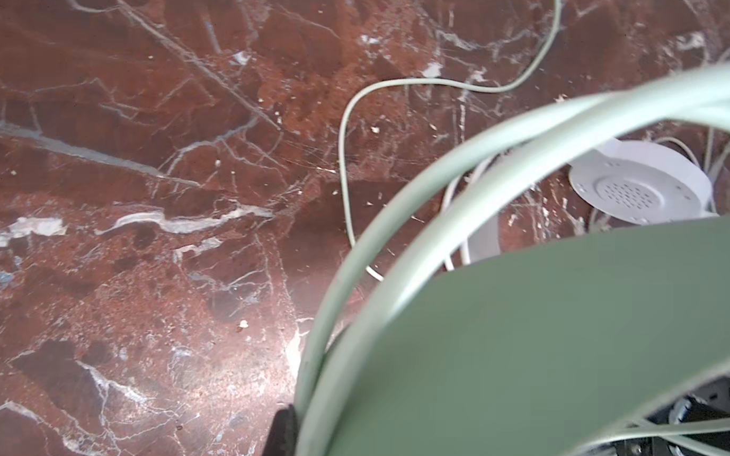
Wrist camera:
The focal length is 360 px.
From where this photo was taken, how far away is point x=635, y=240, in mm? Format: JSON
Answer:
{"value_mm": 76}
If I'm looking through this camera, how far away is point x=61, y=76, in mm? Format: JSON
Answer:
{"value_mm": 212}
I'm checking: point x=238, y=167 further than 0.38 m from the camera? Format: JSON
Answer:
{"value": false}
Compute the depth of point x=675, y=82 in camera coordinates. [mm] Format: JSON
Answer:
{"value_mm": 65}
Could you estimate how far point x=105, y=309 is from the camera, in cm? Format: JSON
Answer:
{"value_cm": 22.7}
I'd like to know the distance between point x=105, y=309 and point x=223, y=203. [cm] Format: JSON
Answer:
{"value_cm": 10.9}
